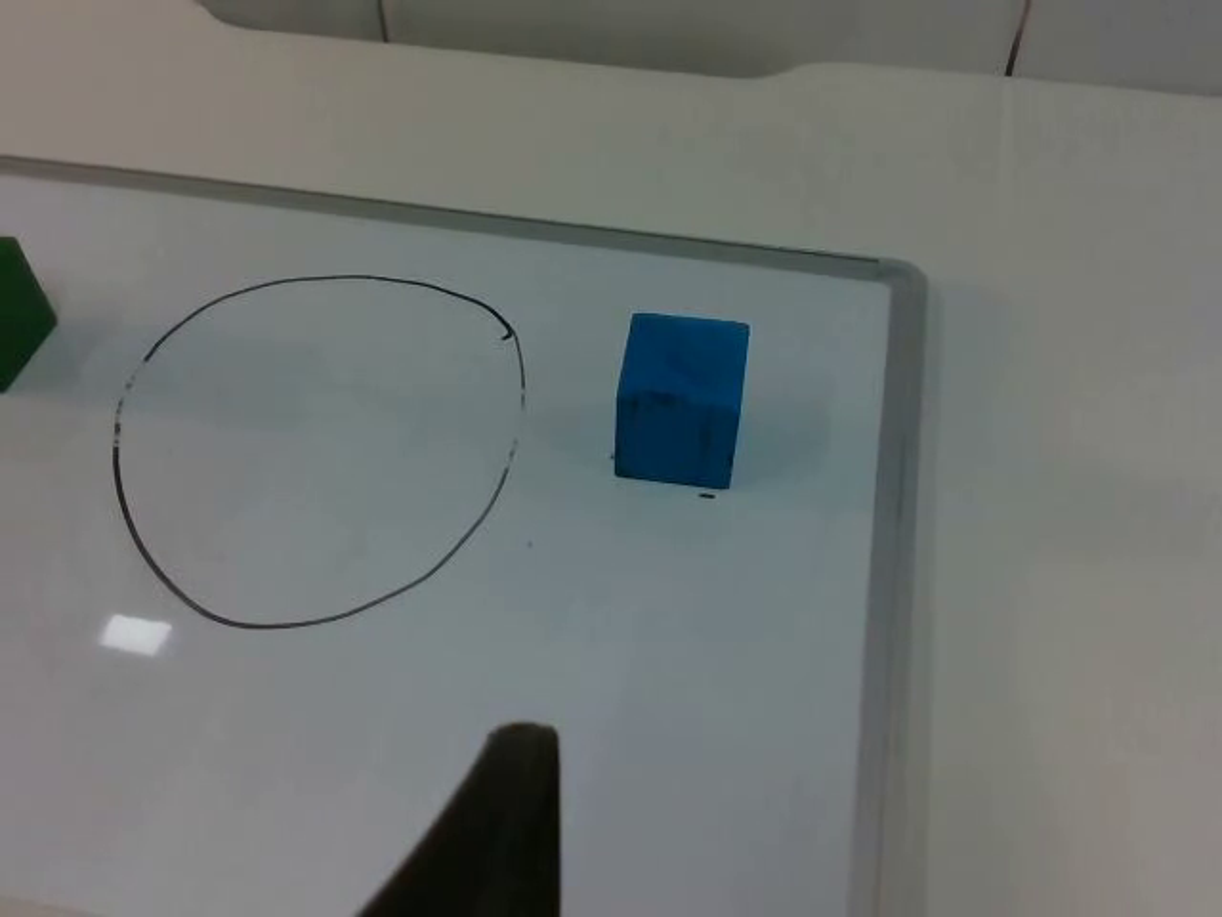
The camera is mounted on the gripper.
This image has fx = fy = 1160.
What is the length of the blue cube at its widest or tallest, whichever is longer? 6.8 cm
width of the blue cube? 4.8 cm
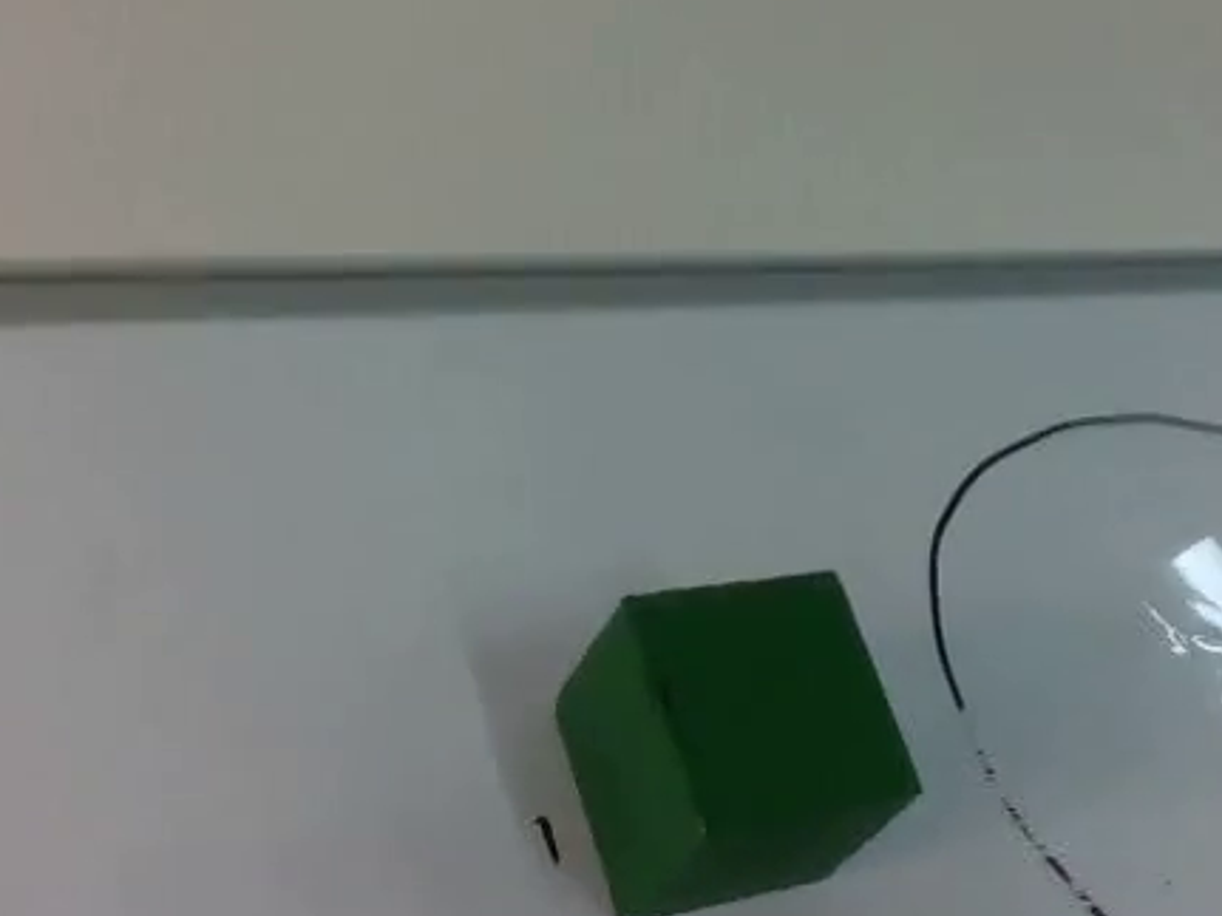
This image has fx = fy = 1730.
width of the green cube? 6.7 cm
